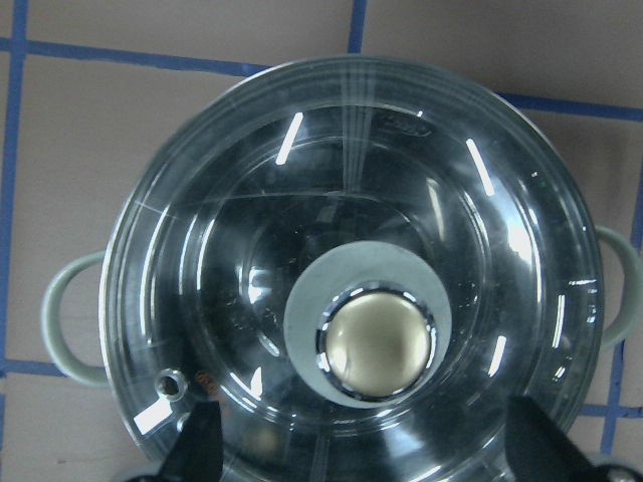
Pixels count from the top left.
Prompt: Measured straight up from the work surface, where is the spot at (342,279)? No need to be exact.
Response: approx. 0.18 meters

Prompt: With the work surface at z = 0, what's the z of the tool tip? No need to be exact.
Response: approx. 0.20 meters

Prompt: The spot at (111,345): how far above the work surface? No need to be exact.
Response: approx. 0.13 meters

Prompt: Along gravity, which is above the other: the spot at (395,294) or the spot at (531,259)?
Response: the spot at (395,294)

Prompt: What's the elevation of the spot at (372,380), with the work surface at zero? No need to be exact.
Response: approx. 0.19 meters

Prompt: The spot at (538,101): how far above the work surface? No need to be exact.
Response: approx. 0.00 meters

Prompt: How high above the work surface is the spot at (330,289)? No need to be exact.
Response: approx. 0.18 meters

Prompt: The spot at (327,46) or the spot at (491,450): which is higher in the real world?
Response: the spot at (491,450)

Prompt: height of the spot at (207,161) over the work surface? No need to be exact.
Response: approx. 0.12 meters

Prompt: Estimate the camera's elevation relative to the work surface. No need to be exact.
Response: approx. 0.35 meters

